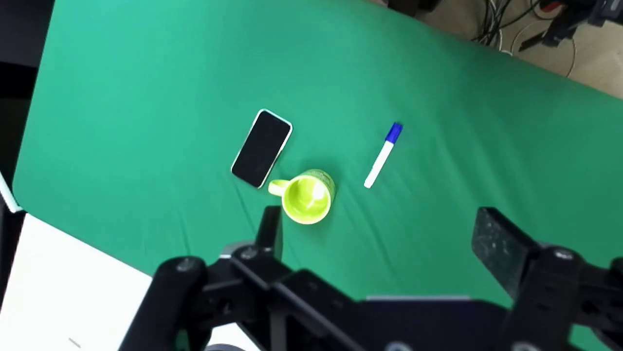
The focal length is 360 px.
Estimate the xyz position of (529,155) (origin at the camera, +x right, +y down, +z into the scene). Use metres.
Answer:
(0.383, -0.040, 0.634)

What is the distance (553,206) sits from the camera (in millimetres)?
641

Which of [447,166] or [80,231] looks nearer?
[447,166]

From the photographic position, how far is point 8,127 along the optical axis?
4.778ft

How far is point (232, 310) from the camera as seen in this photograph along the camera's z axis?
0.378 feet

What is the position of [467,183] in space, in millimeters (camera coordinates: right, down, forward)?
(285, 10, 659)

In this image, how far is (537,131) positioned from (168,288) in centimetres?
69.1

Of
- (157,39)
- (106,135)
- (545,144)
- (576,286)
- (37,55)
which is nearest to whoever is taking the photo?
(576,286)

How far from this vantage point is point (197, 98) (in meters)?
0.722

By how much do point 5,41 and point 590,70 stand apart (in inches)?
76.68

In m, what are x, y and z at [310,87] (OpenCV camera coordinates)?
(-0.005, -0.170, 0.680)

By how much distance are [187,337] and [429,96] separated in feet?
2.084

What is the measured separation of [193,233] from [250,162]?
0.685ft

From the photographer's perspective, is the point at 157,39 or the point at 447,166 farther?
the point at 157,39

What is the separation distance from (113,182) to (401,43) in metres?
0.666

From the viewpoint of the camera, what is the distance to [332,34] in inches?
25.88

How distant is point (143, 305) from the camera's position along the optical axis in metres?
0.092

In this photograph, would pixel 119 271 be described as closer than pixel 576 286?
No

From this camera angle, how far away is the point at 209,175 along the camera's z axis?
0.744m

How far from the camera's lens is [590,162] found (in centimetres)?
61.9

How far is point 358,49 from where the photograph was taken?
2.145 ft

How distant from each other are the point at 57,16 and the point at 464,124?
84.6 centimetres

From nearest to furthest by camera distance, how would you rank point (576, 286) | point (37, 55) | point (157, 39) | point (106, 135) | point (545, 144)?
point (576, 286) → point (545, 144) → point (157, 39) → point (106, 135) → point (37, 55)
